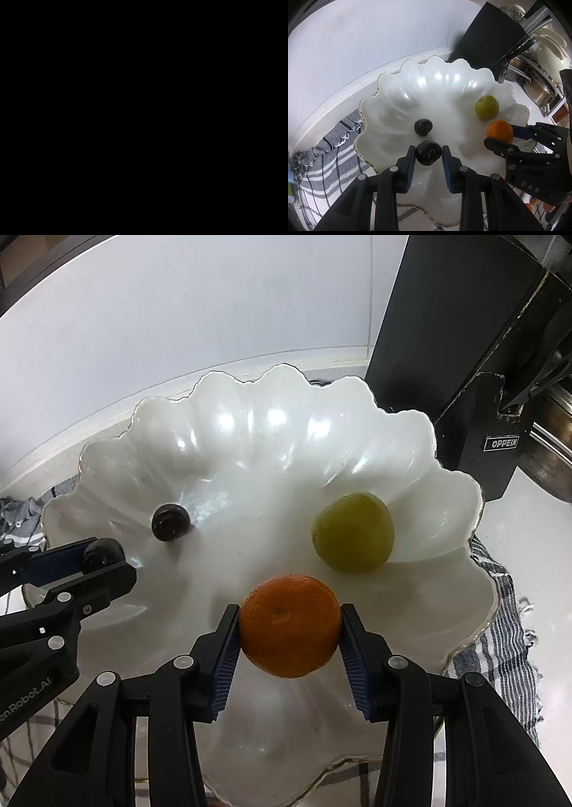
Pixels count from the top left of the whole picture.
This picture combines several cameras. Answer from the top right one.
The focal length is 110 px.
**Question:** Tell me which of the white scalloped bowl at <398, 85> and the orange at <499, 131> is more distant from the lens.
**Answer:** the white scalloped bowl

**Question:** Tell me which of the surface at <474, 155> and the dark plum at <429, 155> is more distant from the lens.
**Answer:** the surface at <474, 155>

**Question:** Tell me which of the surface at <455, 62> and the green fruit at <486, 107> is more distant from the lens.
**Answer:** the surface at <455, 62>

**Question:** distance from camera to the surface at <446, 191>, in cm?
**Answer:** about 13.8 centimeters

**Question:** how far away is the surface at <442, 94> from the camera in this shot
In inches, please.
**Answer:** about 9.0 inches

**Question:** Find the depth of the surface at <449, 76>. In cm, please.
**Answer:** about 22.3 centimeters

